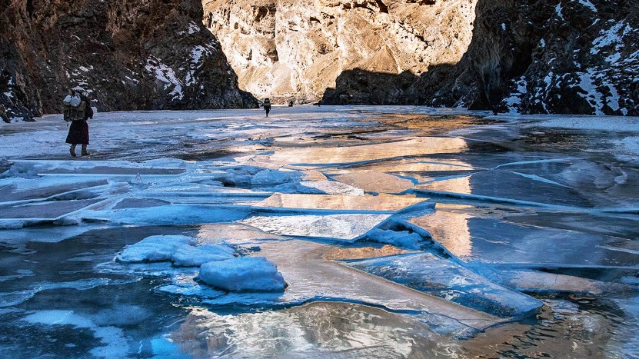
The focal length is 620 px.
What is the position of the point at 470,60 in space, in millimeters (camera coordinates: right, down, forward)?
(11095, -8769, 45390)

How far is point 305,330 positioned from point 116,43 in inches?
1836

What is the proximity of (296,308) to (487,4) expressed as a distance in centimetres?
4602

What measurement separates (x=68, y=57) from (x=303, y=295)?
41.9 m

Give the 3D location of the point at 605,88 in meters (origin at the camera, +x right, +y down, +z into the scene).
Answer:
(12.75, -4.08, 27.36)

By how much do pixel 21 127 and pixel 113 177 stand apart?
15136 mm

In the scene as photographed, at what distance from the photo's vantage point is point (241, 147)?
13.7 m

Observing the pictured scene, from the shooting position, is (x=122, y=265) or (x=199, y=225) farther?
(x=199, y=225)

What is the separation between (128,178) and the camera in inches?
308

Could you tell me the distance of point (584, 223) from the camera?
5.40m

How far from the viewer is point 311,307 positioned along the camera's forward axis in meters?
3.29

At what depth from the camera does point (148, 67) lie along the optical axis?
4883 cm

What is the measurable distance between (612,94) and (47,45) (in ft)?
107

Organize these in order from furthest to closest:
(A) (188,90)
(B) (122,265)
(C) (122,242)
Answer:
(A) (188,90), (C) (122,242), (B) (122,265)

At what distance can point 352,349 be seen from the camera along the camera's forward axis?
275cm

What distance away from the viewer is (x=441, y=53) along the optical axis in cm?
6388

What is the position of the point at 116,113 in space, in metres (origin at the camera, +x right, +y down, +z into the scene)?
(-13.08, -4.27, 40.33)

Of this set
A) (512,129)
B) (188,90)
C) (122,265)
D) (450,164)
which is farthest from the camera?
(188,90)

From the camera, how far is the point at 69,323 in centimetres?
309

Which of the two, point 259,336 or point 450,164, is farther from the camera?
point 450,164

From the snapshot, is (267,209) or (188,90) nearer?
(267,209)

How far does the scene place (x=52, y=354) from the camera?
271 centimetres

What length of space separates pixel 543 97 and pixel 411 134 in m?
16.3
